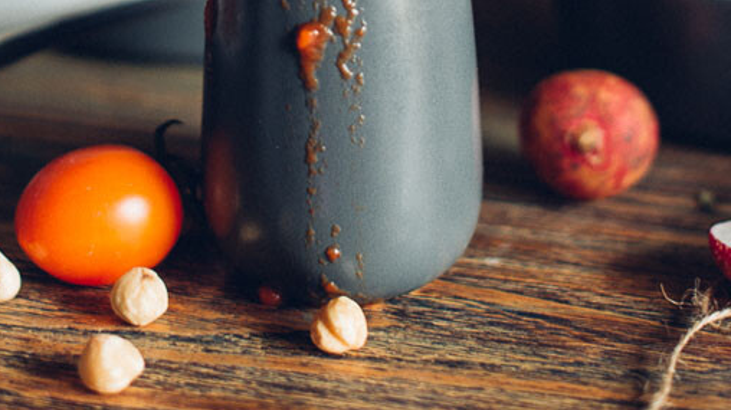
Q: How far off is the gray ceramic milk jug near (336, 78) from the red radish near (589, 133) in centimetres?
A: 8.1
Q: Give the depth of the orange cherry tomato relative to the camera. In centimetres, please.
A: 38.4
Q: Estimate the distance between the camera and the ceramic handle near (19, 2). In centimetres, please.
A: 44.9
Q: What depth would a depth sensor at the camera report for the spot at (291, 236) in centimetres?
A: 37.1
Q: How far does the camera sit from the hazelnut near (110, 364) in centimetres?
A: 35.7
